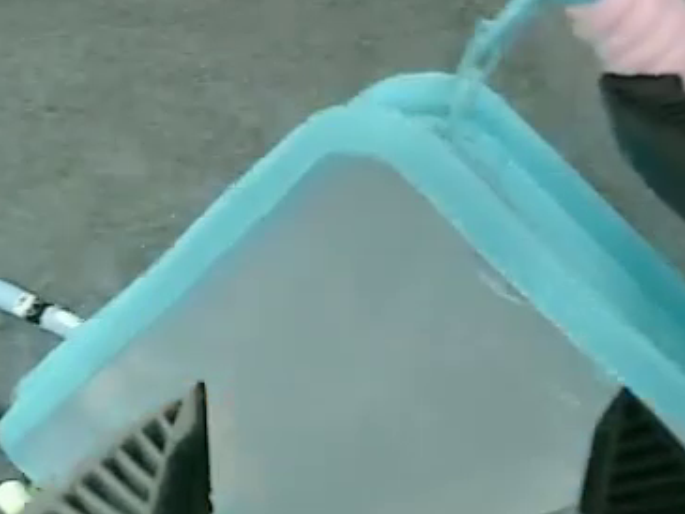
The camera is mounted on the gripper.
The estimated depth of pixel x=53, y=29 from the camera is 43 cm.
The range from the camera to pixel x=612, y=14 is 16 cm.
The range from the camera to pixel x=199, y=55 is 44 cm.
